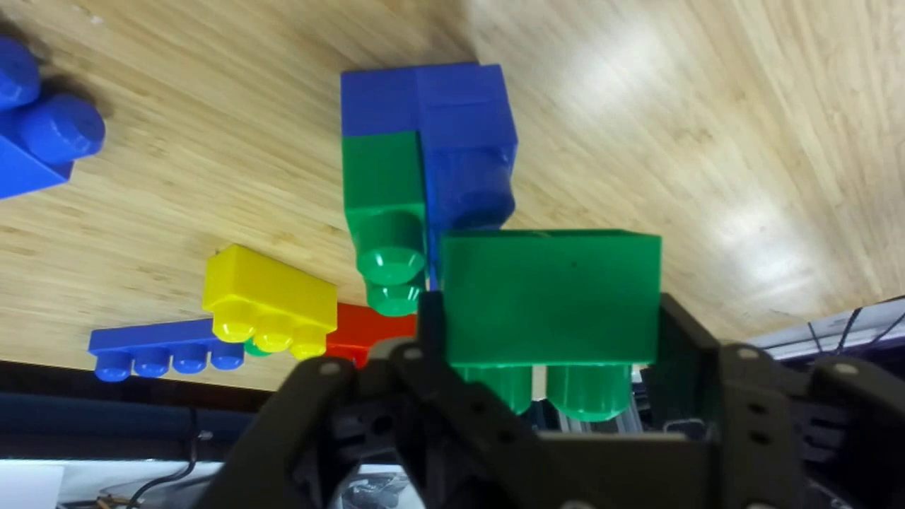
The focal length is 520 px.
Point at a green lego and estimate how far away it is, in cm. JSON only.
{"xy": [382, 158], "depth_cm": 20.8}
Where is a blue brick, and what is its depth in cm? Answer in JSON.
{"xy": [139, 347], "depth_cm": 43.7}
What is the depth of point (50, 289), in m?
0.375
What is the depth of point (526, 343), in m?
0.142
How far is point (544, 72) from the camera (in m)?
0.249
